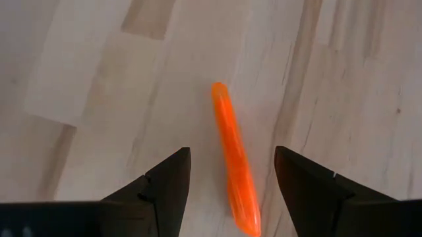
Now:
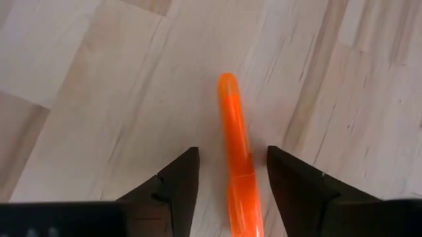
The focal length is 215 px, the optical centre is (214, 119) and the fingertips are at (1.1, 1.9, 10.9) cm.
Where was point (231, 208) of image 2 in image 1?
[232, 198]
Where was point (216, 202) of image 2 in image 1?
[218, 193]
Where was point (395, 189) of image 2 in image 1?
[379, 171]
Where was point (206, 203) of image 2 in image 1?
[210, 193]
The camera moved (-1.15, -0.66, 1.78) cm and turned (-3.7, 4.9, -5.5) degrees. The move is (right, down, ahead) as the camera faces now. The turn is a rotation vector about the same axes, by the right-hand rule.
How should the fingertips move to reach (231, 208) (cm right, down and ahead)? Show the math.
Same point in image 1: (232, 198)
Lens distortion: small
With the camera's turn undone = (232, 198) rotated by (3.7, -4.9, 5.5) degrees = (207, 183)
Parallax in y = 183 − 208 = -25 px
Pixels from centre = 183 − 119 = 64 px
Depth = (focal length × move down − pixels from centre × move ahead) / parallax = (215 × (-0.66) − 64 × 1.78) / (-25) = (-141.9 − 113.92) / (-25) = -255.82 / (-25) = 10.2 cm
Right of the camera = (x − centre x) × depth / focal length = (231 − 214) × 10.2 / 215 = 0.8 cm
Down from the camera = (y − centre y) × depth / focal length = (208 − 119) × 10.2 / 215 = 4.2 cm
From the fingertips = (right, down, depth) − fingertips = (0.8, 4.2, 10.2) − (1.1, 1.9, 10.9) = (-0.3, 2.3, -0.7) cm
If I closed now, would that point be between the fingertips? no
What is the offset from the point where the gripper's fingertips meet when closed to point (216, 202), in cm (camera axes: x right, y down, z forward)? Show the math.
Same point in image 1: (218, 193)
Lens distortion: small
With the camera's turn undone = (218, 193) rotated by (3.7, -4.9, 5.5) degrees = (193, 177)
Parallax in y = 177 − 202 = -25 px
Pixels from centre = 177 − 119 = 58 px
Depth = (focal length × move down − pixels from centre × move ahead) / parallax = (215 × (-0.66) − 58 × 1.78) / (-25) = (-141.9 − 103.24) / (-25) = -245.14 / (-25) = 9.8 cm
Right of the camera = (x − centre x) × depth / focal length = (216 − 214) × 9.8 / 215 = 0.1 cm
Down from the camera = (y − centre y) × depth / focal length = (202 − 119) × 9.8 / 215 = 3.8 cm
From the fingertips = (right, down, depth) − fingertips = (0.1, 3.8, 9.8) − (1.1, 1.9, 10.9) = (-1.0, 1.9, -1.1) cm
If I closed now, would that point be between the fingertips? maybe
